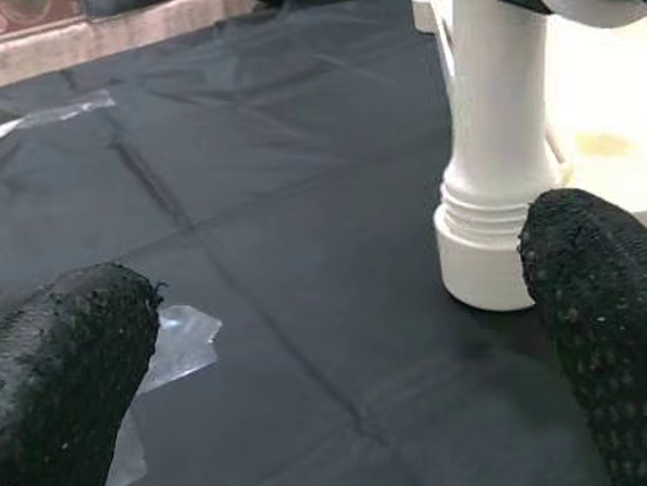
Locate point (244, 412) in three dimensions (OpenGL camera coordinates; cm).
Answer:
(-3.2, -6.9, -26.9)

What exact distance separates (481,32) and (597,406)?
18.5 centimetres

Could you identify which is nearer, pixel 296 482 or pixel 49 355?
pixel 49 355

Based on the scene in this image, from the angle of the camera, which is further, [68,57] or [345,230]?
[68,57]

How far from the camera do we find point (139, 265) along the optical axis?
1.227ft

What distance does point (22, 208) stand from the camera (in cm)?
46.2

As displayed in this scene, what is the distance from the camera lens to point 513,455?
0.772 feet

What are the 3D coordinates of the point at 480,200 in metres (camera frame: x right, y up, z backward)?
(0.064, 0.018, -0.269)

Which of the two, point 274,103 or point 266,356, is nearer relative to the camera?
point 266,356

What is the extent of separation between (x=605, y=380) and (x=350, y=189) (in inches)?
13.42

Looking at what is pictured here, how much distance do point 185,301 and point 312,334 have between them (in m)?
0.08

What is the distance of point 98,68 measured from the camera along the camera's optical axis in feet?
2.50

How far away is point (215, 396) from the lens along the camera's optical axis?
0.28m

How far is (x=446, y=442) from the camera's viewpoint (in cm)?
24.4

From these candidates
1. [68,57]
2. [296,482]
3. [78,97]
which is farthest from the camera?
[68,57]

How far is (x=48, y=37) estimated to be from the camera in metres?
1.03

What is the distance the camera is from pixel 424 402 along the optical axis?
0.26 metres

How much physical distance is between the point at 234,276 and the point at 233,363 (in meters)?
0.07

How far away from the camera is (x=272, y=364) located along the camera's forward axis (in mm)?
291

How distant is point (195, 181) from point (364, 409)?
245mm

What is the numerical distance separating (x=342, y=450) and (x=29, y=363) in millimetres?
195

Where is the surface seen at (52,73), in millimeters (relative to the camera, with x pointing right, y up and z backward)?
(-330, 207, -780)

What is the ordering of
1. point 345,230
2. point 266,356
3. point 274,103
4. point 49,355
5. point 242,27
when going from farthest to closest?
point 242,27
point 274,103
point 345,230
point 266,356
point 49,355
